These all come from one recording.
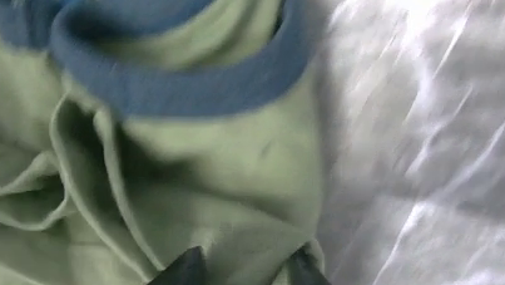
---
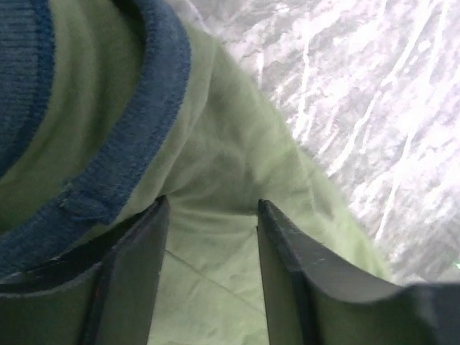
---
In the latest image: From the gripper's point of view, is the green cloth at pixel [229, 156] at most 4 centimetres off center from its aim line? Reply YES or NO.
YES
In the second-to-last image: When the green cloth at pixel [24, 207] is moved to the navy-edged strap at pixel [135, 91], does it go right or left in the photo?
Right
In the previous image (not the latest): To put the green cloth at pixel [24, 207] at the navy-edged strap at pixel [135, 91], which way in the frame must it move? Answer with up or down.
Up
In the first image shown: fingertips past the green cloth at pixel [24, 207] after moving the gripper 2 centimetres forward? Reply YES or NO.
NO
